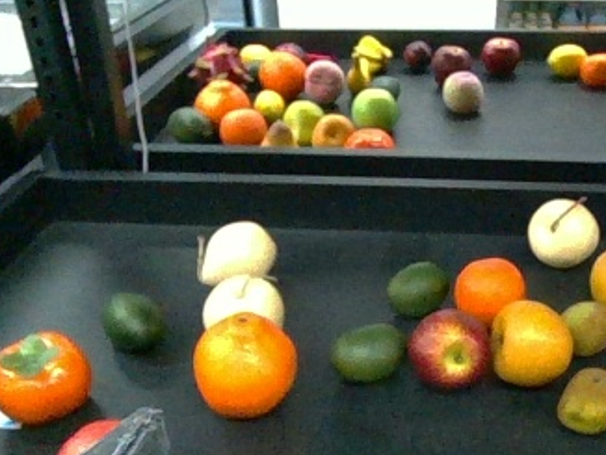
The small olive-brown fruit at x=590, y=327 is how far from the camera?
Looks like 28.4 in.
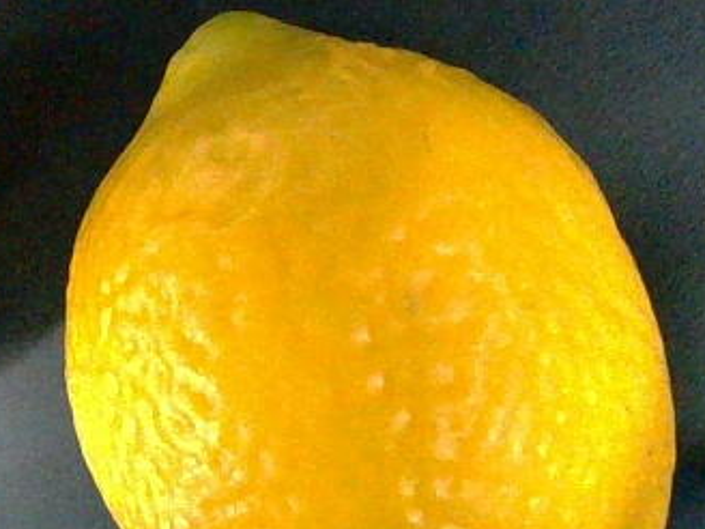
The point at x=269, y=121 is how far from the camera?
Looks like 2.9 in.
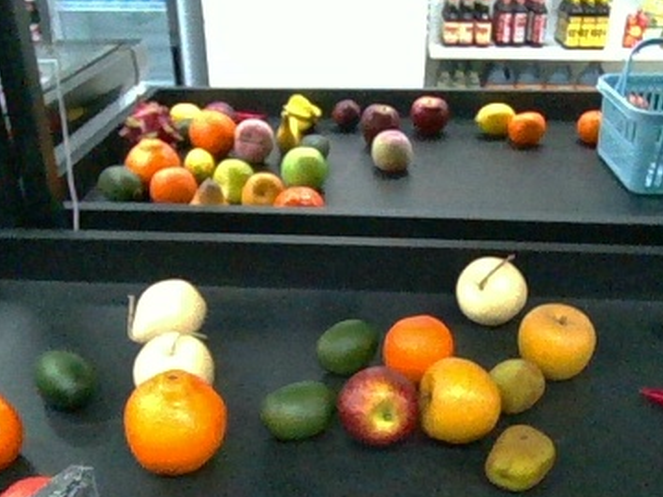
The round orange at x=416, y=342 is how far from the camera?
Looks like 30.8 in.
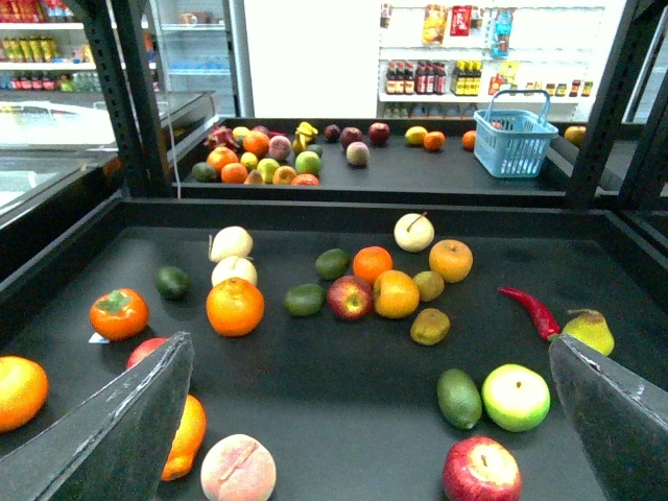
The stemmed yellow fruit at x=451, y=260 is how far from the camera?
Looks like 32.0 in.
